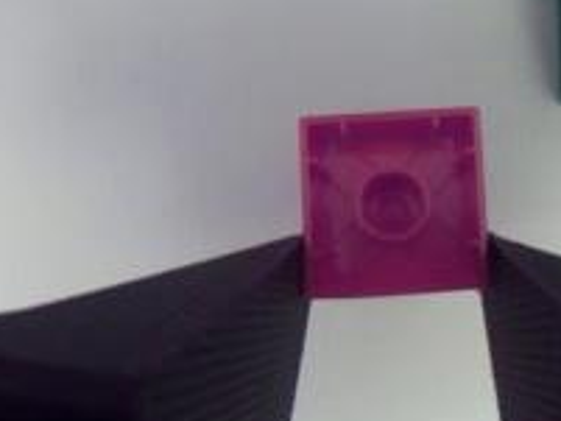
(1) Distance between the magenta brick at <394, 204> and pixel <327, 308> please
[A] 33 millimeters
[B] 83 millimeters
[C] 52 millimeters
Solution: [C]
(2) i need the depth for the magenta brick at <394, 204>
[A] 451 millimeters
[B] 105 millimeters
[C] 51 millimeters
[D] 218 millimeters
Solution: [B]
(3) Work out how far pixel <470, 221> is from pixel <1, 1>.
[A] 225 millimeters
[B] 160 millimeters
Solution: [B]
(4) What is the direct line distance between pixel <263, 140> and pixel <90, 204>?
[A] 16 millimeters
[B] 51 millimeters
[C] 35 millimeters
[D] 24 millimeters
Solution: [B]
